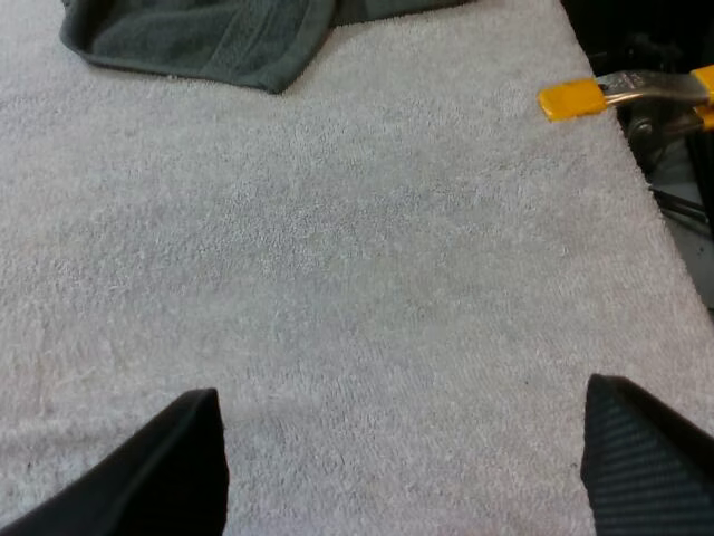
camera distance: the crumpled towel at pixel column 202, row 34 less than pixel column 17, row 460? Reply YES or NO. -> NO
